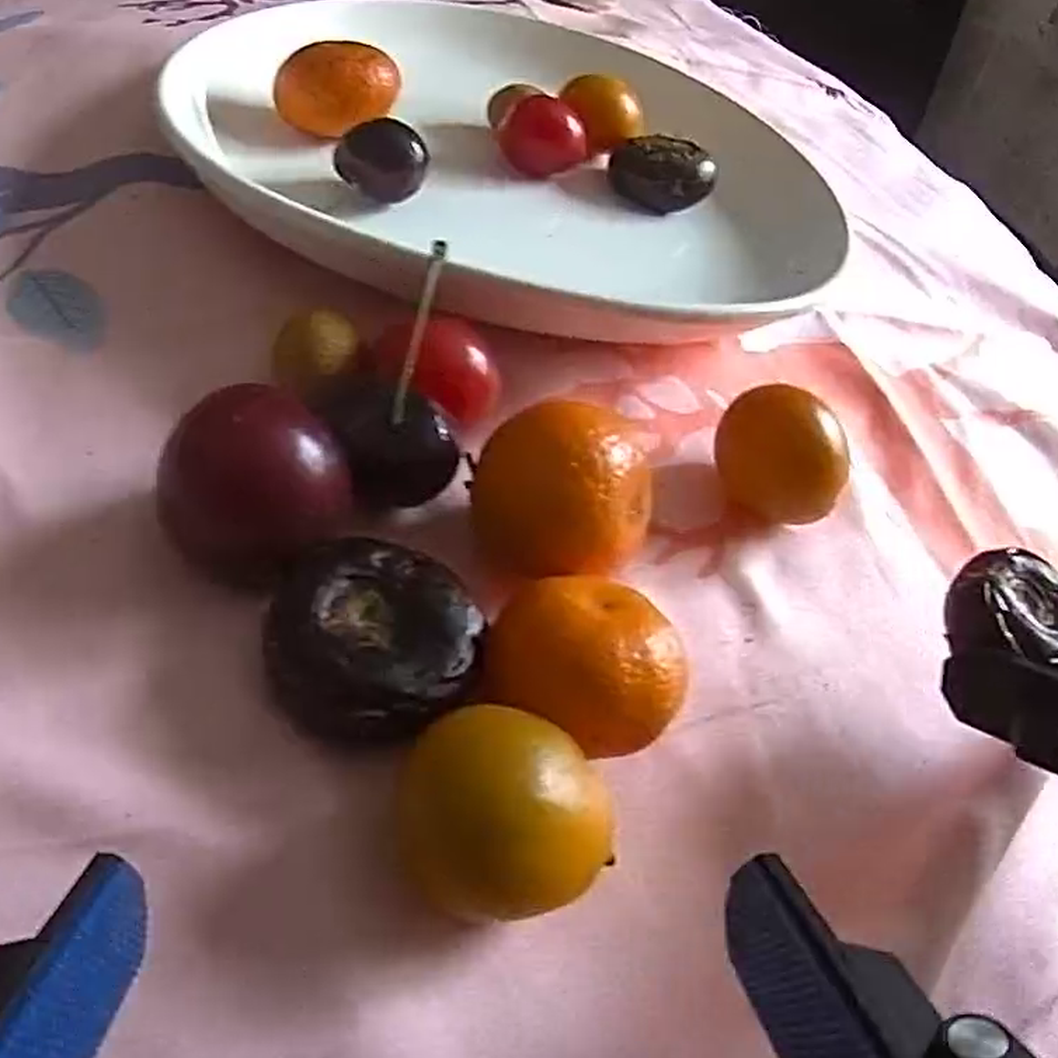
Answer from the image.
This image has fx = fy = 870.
If the photo were rotated 180 degrees, would the yellow-orange fruit seen at column 504, row 813 be to the left or right of the plum?

left

Rotating the image by a half turn, which half holds the plum, left or right?

right

If detections are sorted by top-left-origin y in ascending order, which comes first, the plum or the yellow-orange fruit seen at column 504, row 813?

the plum

